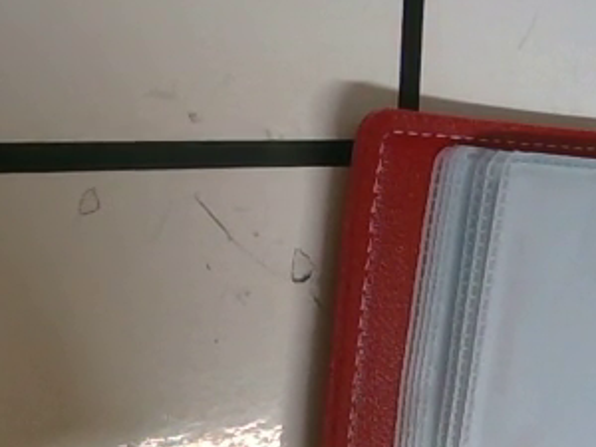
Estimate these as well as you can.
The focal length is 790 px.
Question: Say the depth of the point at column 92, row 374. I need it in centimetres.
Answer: 10.8

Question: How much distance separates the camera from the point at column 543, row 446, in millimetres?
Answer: 139

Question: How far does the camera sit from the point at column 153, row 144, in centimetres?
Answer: 10.9

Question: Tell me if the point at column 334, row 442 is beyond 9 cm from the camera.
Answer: yes

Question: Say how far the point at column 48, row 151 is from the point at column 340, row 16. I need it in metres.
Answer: 0.048

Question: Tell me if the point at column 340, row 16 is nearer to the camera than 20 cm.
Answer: yes

